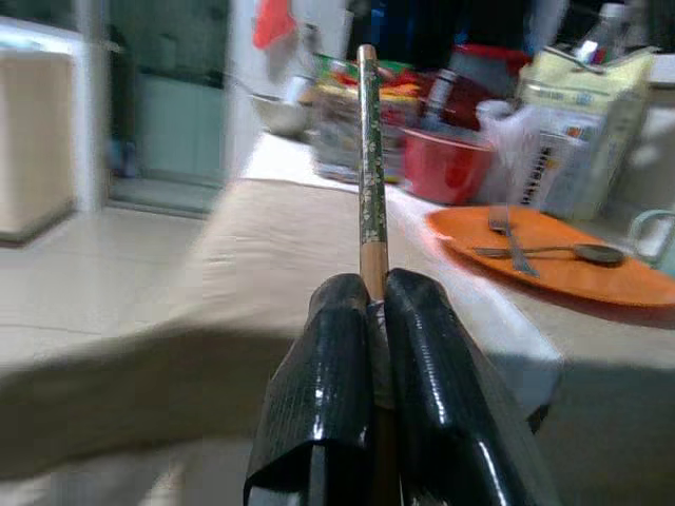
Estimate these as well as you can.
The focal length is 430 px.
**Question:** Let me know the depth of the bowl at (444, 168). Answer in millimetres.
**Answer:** approximately 551 millimetres

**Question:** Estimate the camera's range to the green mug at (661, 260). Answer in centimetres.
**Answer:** approximately 43.2 centimetres

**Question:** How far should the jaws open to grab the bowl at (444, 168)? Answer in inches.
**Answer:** approximately 4.2 inches

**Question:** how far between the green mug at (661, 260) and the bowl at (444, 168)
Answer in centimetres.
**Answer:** approximately 25.7 centimetres

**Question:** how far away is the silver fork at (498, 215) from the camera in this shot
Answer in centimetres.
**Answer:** approximately 49.9 centimetres

